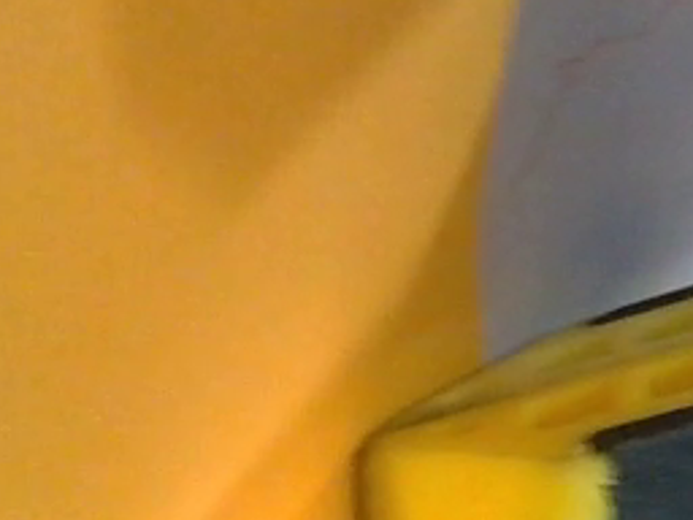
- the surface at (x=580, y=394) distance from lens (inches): 4.7
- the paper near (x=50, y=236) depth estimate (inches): 3.8
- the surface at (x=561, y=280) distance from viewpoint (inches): 6.3
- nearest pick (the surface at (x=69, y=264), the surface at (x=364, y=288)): surface at (x=69, y=264)
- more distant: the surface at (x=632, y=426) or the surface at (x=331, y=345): surface at (x=331, y=345)
